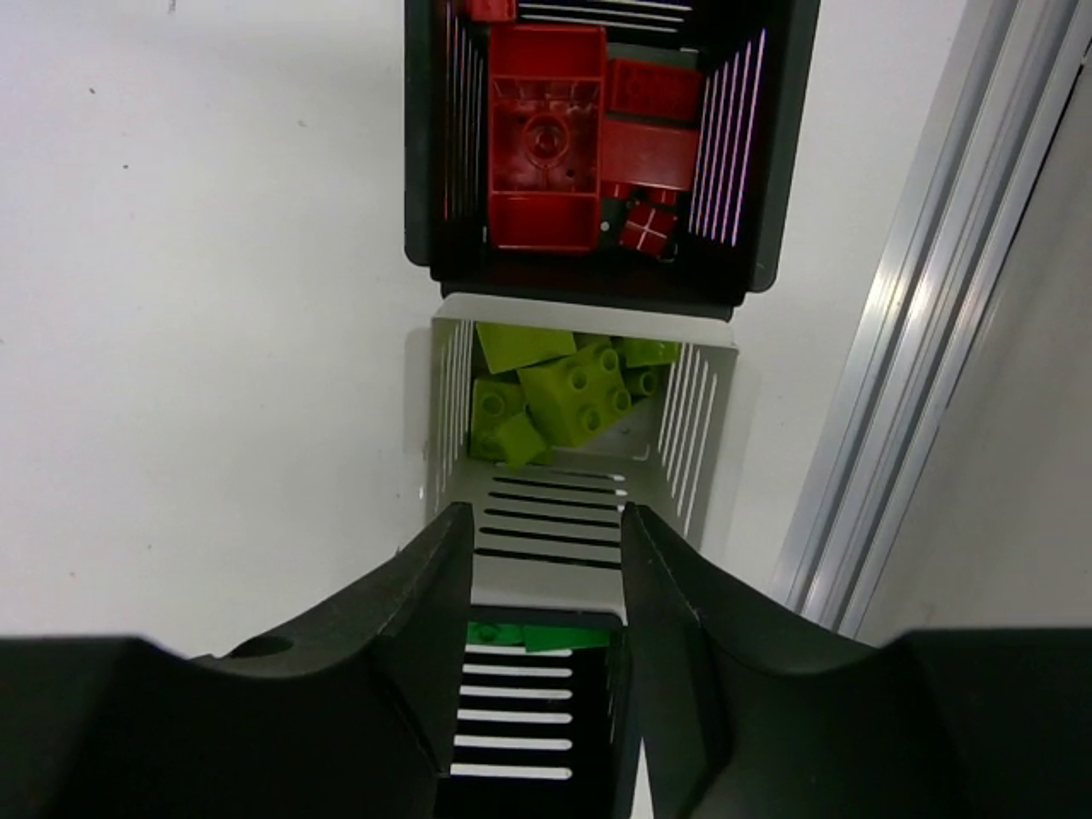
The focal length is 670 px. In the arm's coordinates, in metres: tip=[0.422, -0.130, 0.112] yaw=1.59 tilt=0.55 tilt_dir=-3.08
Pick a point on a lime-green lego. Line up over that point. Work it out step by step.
Lime-green lego: at (509, 348)
Where the gripper would land: (555, 402)
Gap right in the picture ≈ -0.016 m
Gap up in the picture ≈ 0.018 m
Picture right, in the arm's axes = (cos(yaw), sin(yaw)) = (cos(1.59), sin(1.59)) = (-0.019, 1.000)
Picture up, in the arm's axes = (-sin(yaw), cos(yaw)) = (-1.000, -0.019)
Move = gap right × picture right + gap up × picture up = -0.016 × (-0.019, 1.000) + 0.018 × (-1.000, -0.019) = (-0.018, -0.016) m
New position = tip + move = (0.422, -0.130) + (-0.018, -0.016) = (0.404, -0.146) m
Distance to move = √((-0.018)² + (-0.016)²) = 0.024 m
Lined up before the move (within 0.02 m)? 0.024 ≥ 0.02, so no
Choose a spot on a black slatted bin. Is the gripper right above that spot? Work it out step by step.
Black slatted bin: at (748, 46)
Where the gripper would land: (555, 402)
Gap right in the picture ≈ 0.050 m
Gap up in the picture ≈ 0.104 m
Picture right, in the arm's axes = (cos(yaw), sin(yaw)) = (cos(1.59), sin(1.59)) = (-0.019, 1.000)
Picture up, in the arm's axes = (-sin(yaw), cos(yaw)) = (-1.000, -0.019)
Move = gap right × picture right + gap up × picture up = 0.050 × (-0.019, 1.000) + 0.104 × (-1.000, -0.019) = (-0.105, 0.048) m
New position = tip + move = (0.422, -0.130) + (-0.105, 0.048) = (0.317, -0.082) m
Distance to move = √((-0.105)² + 0.048²) = 0.115 m
Lined up (within 0.02 m)? 0.115 ≥ 0.02, so no
